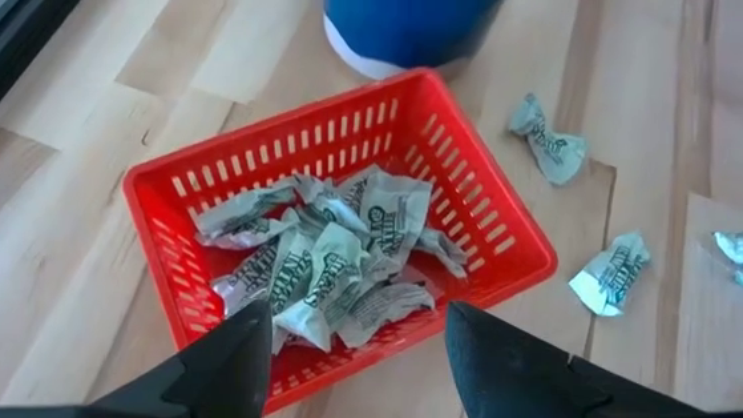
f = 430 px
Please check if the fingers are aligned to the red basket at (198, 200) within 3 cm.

nope

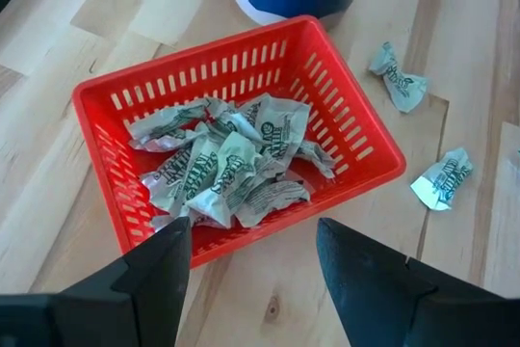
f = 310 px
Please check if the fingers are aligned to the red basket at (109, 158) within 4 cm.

nope

